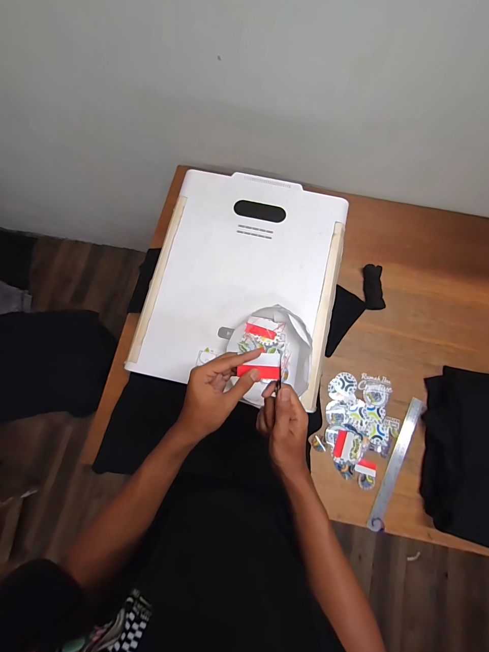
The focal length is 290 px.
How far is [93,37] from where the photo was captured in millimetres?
1285

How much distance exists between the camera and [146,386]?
2.395 feet

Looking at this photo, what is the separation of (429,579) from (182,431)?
1.689 meters

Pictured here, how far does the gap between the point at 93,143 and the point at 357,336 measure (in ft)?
5.763

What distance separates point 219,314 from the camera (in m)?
0.633

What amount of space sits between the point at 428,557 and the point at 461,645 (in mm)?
366

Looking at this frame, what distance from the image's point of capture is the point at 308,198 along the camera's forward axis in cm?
67.9

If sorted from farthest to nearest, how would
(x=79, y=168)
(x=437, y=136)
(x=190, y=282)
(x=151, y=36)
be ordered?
(x=79, y=168), (x=151, y=36), (x=437, y=136), (x=190, y=282)

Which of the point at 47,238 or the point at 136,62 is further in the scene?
the point at 47,238

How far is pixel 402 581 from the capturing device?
1.328 meters

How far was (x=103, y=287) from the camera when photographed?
5.337 ft

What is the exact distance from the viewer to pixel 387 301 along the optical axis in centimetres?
78.7

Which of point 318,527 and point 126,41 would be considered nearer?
point 318,527

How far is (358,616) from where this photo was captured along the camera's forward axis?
0.347 meters

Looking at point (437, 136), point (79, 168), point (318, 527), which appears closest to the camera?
point (318, 527)

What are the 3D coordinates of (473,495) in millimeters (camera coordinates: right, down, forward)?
(488, 360, 610)

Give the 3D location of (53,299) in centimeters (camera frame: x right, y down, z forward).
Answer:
(-113.7, -15.8, 170.1)

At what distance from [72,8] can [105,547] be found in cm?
186.6

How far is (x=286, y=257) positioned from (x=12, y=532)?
5.313ft

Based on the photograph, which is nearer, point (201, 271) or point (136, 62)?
point (201, 271)

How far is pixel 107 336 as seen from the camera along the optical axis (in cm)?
113.5

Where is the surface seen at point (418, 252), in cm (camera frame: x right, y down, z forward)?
(50.7, -21.4, 83.3)

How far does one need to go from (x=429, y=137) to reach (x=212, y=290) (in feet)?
2.771
